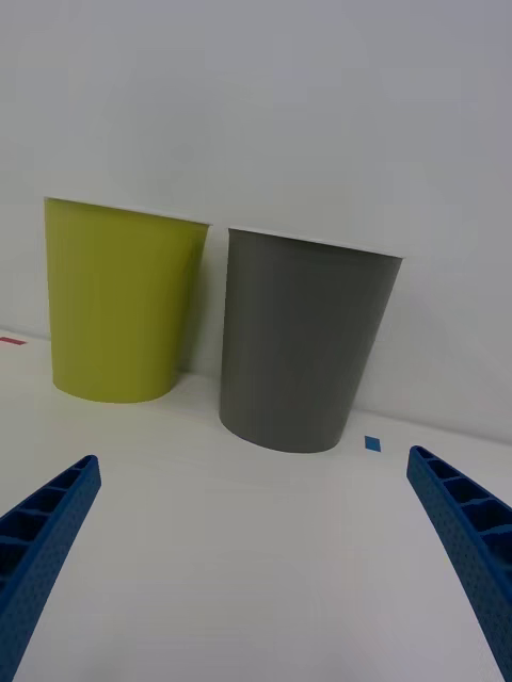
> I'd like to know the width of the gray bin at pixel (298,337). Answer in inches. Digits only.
6.3
